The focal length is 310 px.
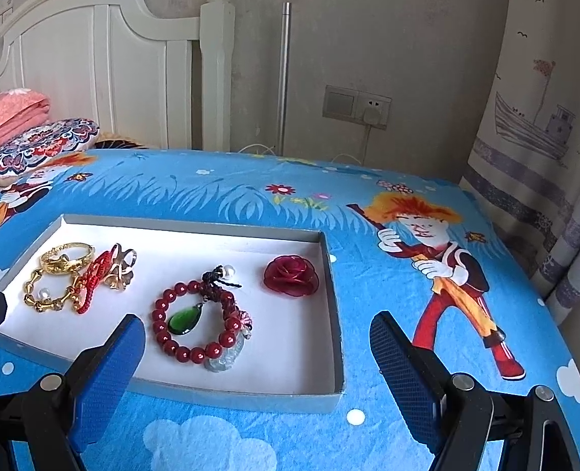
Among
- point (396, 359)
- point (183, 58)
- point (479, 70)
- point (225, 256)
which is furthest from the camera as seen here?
point (183, 58)

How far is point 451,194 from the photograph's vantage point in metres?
0.516

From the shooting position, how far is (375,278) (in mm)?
309

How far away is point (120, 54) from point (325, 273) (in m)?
0.980

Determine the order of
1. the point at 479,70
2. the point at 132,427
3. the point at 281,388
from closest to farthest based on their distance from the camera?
the point at 132,427, the point at 281,388, the point at 479,70

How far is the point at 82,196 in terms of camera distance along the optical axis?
15.02 inches

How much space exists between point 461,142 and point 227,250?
73.5 centimetres

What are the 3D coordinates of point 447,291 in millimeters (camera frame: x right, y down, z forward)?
(167, 58, 300)

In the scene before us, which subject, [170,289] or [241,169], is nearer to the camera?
[170,289]

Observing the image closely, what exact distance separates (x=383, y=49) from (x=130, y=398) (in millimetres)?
845

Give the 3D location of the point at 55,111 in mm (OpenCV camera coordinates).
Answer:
(-946, -518, 950)

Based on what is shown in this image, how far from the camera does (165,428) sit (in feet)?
0.532

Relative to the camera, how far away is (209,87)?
30.38 inches

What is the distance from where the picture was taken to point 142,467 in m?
0.136

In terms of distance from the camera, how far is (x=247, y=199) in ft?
1.351

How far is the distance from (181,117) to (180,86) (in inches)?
3.85

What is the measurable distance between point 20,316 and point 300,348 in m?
0.251

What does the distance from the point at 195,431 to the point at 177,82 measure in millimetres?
898

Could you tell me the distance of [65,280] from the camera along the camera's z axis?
247mm

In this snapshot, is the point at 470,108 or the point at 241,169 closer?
the point at 241,169

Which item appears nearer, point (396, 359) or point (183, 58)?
point (396, 359)

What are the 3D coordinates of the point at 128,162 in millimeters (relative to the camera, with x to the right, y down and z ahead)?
(-270, -124, 474)

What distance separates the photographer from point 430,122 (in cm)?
74.0
